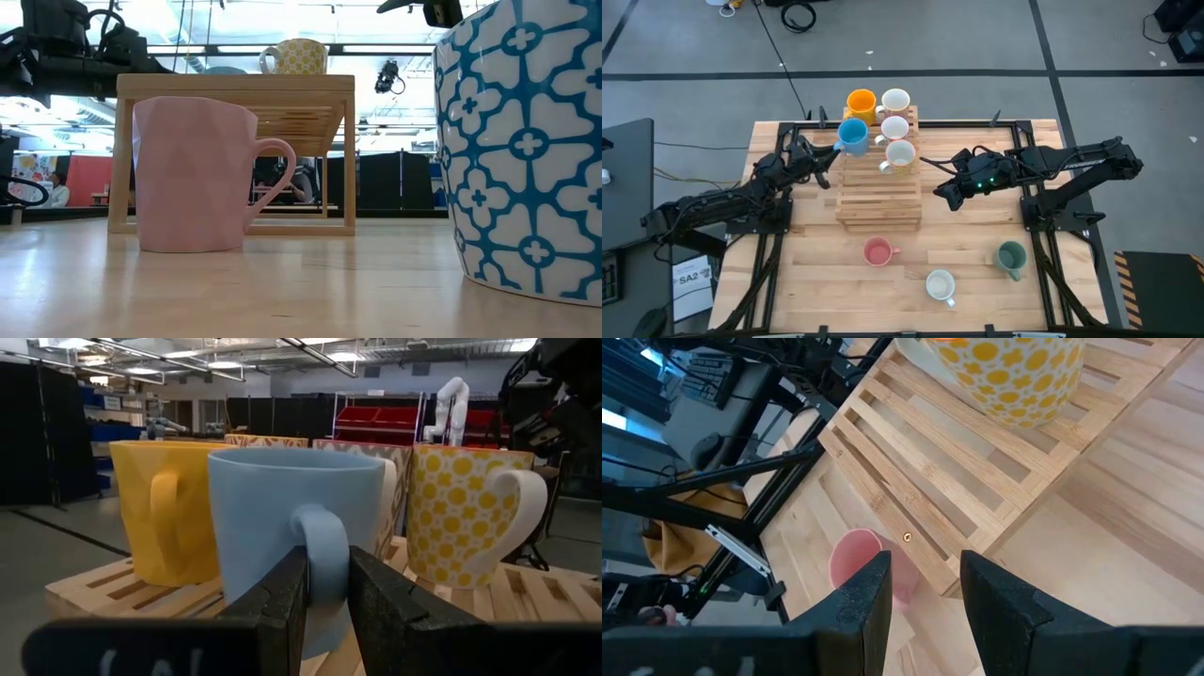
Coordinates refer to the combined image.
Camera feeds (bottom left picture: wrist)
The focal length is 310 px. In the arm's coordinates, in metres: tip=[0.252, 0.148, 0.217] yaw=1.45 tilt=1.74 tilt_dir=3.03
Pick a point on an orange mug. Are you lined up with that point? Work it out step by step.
Orange mug: pixel (161, 511)
Going straight down, the gripper lands at: (330, 562)
Gap right in the picture ≈ -0.088 m
Gap up in the picture ≈ 0.060 m
Picture right, in the arm's axes = (cos(yaw), sin(yaw)) = (cos(1.45), sin(1.45)) = (0.121, 0.993)
Picture up, in the arm's axes = (-sin(yaw), cos(yaw)) = (-0.993, 0.121)
Move = gap right · picture right + gap up · picture up = -0.088 · (0.121, 0.993) + 0.060 · (-0.993, 0.121) = (-0.070, -0.080) m
Target = tip + move = (0.252, 0.148) + (-0.070, -0.080) = (0.182, 0.068) m
Length of the move = √((-0.070)² + (-0.080)²) = 0.106 m
Lined up (within 0.02 m)? 0.106 ≥ 0.02, so no
